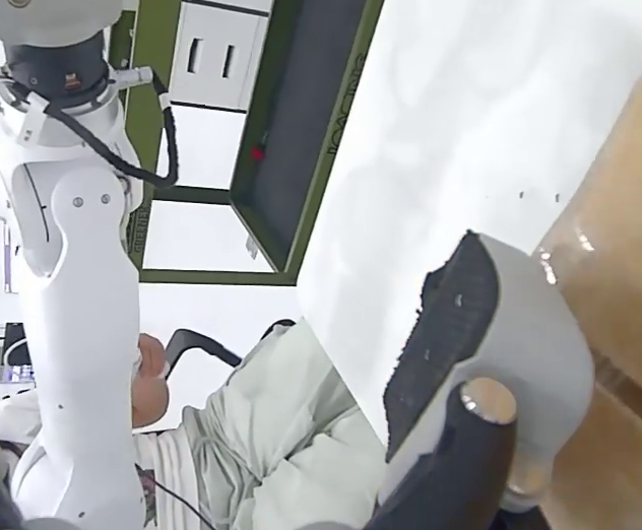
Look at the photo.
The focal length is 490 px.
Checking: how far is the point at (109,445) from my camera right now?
380 millimeters
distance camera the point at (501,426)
80 millimeters
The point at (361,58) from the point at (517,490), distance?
719 millimeters
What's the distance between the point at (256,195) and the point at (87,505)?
736 millimeters
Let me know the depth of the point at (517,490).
86 millimeters
